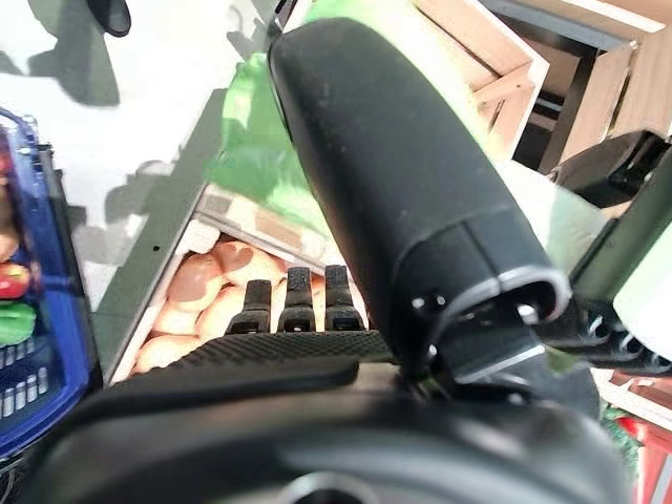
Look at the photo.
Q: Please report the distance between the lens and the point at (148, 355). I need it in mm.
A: 341
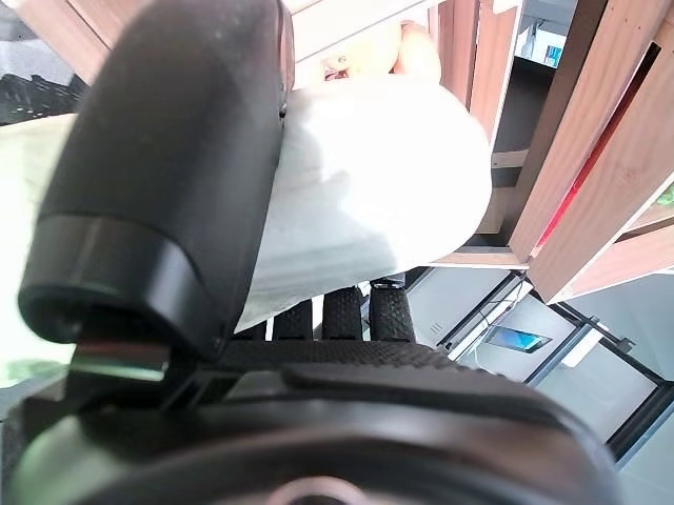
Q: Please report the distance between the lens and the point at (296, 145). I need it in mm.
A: 84
